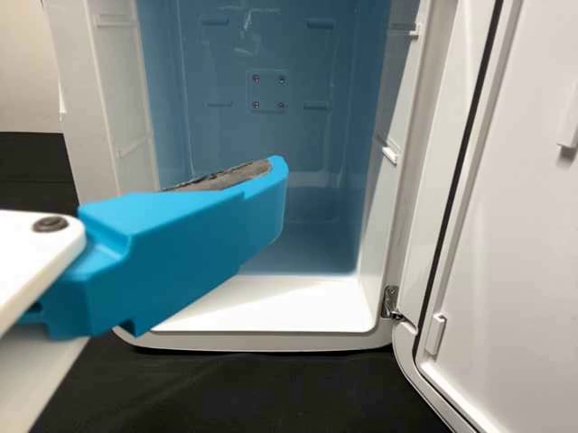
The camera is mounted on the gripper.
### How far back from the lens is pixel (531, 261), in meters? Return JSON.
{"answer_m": 0.220}

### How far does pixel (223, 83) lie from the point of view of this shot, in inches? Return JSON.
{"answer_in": 15.0}

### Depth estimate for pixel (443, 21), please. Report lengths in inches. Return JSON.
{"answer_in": 9.4}

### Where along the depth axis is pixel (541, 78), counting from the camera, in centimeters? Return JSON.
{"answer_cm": 19.7}

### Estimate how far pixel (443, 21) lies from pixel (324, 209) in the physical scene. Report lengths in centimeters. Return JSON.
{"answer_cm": 24.6}

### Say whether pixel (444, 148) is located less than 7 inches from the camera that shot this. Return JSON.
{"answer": false}

